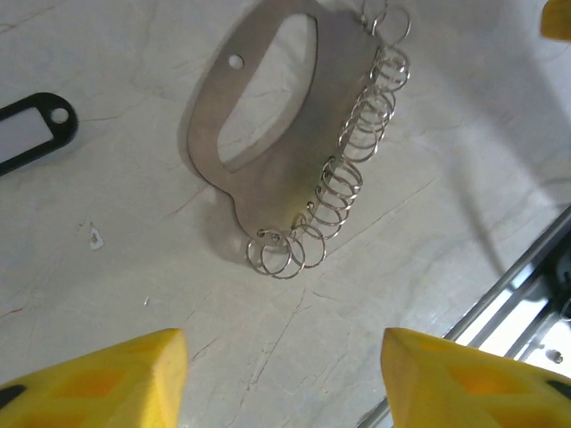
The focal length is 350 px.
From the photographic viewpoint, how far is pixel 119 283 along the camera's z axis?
0.153 m

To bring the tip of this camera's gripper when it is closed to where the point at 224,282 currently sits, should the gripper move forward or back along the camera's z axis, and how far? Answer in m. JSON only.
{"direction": "forward", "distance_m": 0.079}

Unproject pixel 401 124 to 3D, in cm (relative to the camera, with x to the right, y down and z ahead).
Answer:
(7.7, -5.8, 22.3)

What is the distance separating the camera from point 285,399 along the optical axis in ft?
0.595

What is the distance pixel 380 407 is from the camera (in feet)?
0.673

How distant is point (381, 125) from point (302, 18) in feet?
0.253

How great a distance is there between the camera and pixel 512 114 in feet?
0.882

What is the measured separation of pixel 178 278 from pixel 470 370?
12.6 centimetres

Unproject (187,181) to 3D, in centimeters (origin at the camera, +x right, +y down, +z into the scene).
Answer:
(-4.4, -1.6, 16.7)

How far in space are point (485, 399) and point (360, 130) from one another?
0.171 metres

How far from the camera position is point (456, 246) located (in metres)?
0.237

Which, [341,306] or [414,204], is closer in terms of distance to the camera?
[341,306]

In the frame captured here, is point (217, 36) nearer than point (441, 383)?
No

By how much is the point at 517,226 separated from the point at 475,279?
2.38 inches

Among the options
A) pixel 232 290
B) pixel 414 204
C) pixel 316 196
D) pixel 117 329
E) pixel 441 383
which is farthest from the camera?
pixel 414 204

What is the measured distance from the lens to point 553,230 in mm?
282

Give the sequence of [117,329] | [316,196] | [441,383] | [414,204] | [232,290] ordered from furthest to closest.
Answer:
1. [414,204]
2. [316,196]
3. [232,290]
4. [117,329]
5. [441,383]

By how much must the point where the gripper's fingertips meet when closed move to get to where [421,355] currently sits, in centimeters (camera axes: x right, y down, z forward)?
(2.9, -0.5, -1.9)

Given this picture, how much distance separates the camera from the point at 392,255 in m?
0.214

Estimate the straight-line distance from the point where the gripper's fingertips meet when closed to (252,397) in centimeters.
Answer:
10.0

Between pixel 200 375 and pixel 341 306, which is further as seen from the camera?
pixel 341 306

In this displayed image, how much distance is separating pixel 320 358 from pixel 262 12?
0.189 metres

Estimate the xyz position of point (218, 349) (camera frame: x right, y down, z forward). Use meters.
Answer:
(-0.030, 0.065, 0.169)

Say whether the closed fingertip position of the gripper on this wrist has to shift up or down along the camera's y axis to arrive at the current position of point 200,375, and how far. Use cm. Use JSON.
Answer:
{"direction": "down", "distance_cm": 4.1}

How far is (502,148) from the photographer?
262mm

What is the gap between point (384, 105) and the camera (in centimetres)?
21.7

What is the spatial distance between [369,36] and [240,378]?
0.210 metres
